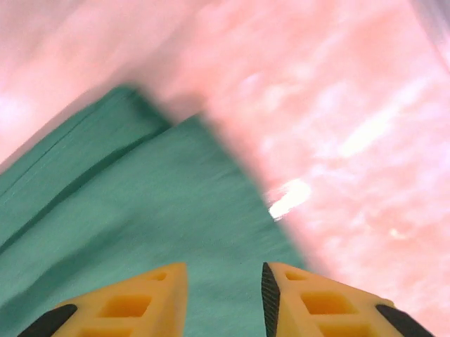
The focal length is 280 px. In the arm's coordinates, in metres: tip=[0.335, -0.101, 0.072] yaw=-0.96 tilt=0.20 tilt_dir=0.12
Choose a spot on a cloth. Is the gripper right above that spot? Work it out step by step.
Cloth: at (124, 193)
Where the gripper would land: (214, 203)
Gap right in the image ≈ -0.049 m
Gap up in the image ≈ 0.007 m
Image right, in the arm's axes = (cos(yaw), sin(yaw)) = (cos(-0.96), sin(-0.96)) = (0.574, -0.819)
Image up, in the arm's axes = (-sin(yaw), cos(yaw)) = (0.819, 0.574)
Move = gap right × image right + gap up × image up = -0.049 × (0.574, -0.819) + 0.007 × (0.819, 0.574) = (-0.022, 0.044) m
Goal = tip + move = (0.335, -0.101) + (-0.022, 0.044) = (0.313, -0.057) m
Length of the move = √((-0.022)² + 0.044²) = 0.049 m
Lined up (within 0.02 m)? 0.049 ≥ 0.02, so no
